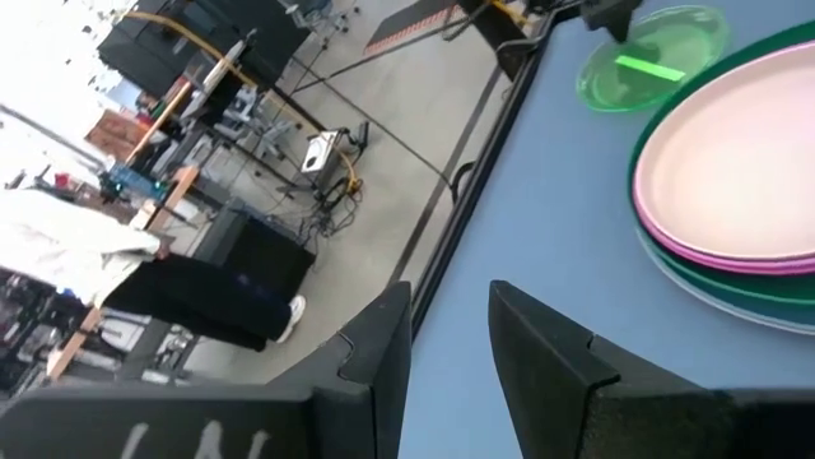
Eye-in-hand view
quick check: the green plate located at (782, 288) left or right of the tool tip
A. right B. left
A
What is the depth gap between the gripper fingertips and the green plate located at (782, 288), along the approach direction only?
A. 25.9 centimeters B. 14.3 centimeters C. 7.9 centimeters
B
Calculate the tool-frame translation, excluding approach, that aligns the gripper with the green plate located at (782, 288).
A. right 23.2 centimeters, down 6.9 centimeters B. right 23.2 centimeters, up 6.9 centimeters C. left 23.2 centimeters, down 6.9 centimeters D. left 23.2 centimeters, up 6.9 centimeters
A
